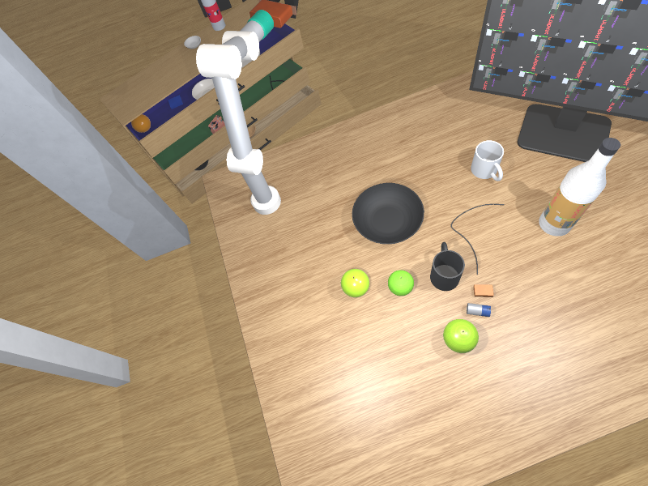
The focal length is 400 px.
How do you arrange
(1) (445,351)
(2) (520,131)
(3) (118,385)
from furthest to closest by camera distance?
(3) (118,385) → (2) (520,131) → (1) (445,351)

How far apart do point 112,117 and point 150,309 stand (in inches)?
54.10

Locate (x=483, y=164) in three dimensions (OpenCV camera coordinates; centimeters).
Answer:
(42.0, -20.7, 105.3)

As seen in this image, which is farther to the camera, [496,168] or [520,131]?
[520,131]

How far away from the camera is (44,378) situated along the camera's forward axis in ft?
5.917

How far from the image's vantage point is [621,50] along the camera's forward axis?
34.56 inches

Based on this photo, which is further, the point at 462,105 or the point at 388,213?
the point at 462,105

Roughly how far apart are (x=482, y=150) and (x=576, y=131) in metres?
0.274

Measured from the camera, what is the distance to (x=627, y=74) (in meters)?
0.917

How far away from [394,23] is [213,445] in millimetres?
2508

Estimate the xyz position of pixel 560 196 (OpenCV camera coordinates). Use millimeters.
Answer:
(527, -104, 895)

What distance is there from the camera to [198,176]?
2.043 m

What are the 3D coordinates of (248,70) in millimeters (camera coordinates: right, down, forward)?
(-330, -753, 1749)

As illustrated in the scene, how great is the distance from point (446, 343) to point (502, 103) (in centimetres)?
76.9

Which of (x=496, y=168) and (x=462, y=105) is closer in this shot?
(x=496, y=168)

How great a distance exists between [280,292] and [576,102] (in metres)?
0.903

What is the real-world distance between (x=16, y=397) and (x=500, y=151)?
218.0cm

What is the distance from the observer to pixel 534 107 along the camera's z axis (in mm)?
1175

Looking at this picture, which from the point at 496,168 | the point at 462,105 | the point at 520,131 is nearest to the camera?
the point at 496,168

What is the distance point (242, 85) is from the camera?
178.1cm

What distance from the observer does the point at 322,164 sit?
1216 millimetres

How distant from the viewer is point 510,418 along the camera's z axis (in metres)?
0.839

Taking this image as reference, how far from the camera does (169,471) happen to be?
1547 millimetres
